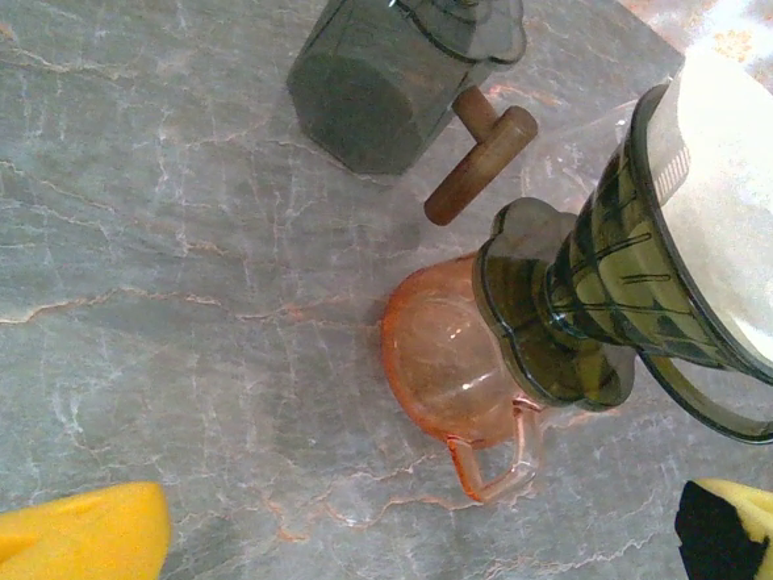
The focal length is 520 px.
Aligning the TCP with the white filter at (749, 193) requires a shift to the right.
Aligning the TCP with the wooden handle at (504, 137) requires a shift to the right.
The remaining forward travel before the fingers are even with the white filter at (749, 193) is 2 inches.
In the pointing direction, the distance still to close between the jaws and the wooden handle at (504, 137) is 8 inches.
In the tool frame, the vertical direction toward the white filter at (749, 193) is up.
